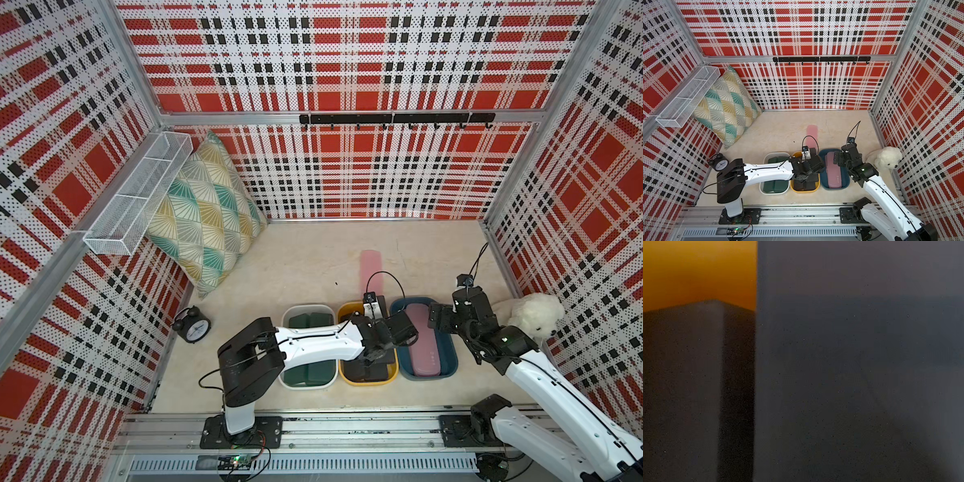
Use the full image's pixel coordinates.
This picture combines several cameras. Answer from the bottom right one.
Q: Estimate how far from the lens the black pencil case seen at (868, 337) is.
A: 81 millimeters.
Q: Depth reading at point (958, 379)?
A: 75 millimeters.
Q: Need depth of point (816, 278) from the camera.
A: 84 millimeters.
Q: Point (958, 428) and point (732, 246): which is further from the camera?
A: Point (732, 246).
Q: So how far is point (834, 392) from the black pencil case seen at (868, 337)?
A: 18 millimeters.
